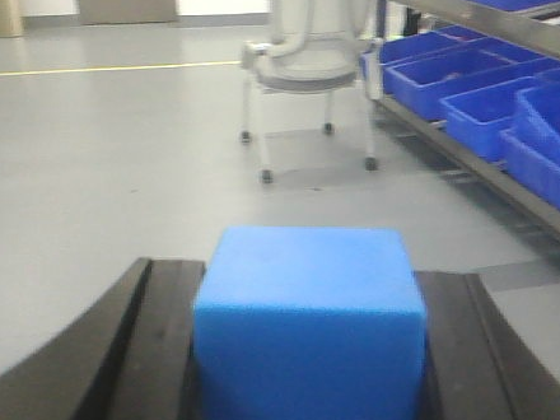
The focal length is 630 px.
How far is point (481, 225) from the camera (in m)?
2.227
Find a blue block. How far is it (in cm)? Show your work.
Position in the image: (311, 312)
Opposite edges: (197, 360), (421, 367)
Apparent size = sqrt((421 - 197)^2 + (367 - 360)^2) = 224 px
Actual size ≈ 3.2 cm
Distance from the camera = focal length * actual size / apparent size = 630 * 3.2 / 224 = 9.0 cm
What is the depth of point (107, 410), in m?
0.082
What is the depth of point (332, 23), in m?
2.394
